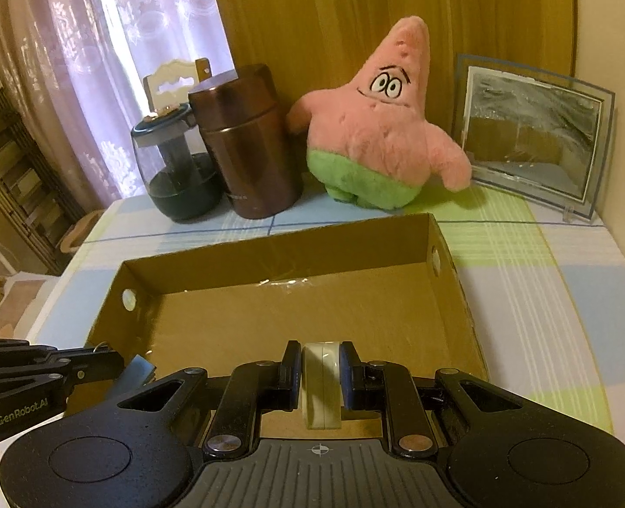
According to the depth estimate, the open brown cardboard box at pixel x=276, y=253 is thirty-two centimetres from the camera.
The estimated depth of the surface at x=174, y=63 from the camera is ninety-three centimetres.
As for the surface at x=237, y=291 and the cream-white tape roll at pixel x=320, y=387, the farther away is the surface at x=237, y=291.
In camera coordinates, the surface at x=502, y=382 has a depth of twenty-two centimetres.
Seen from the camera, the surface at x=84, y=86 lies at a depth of one hundred fifteen centimetres.
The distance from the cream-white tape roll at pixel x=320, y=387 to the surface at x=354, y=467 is seven centimetres.
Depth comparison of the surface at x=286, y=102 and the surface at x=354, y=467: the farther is the surface at x=286, y=102.
